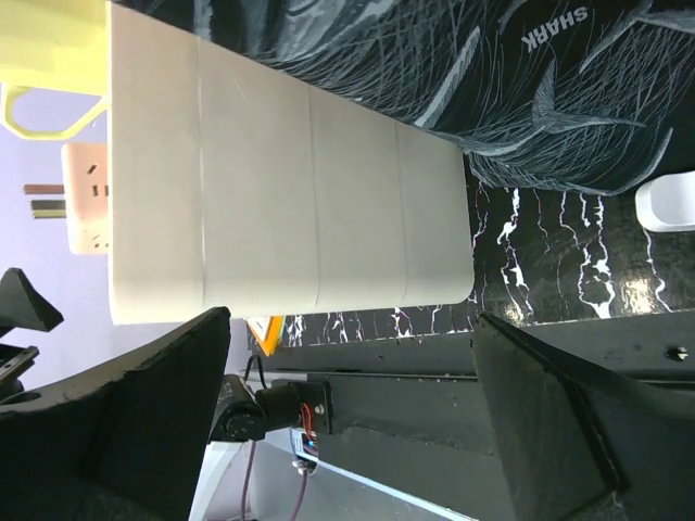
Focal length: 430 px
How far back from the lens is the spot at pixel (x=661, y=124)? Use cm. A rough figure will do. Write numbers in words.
Twenty-one centimetres

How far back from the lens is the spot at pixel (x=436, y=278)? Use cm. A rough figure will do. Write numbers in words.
Thirty-five centimetres

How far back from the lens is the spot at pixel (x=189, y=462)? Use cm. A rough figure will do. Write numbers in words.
Eleven centimetres

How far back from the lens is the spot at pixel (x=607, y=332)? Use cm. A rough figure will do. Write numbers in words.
Twenty-eight centimetres

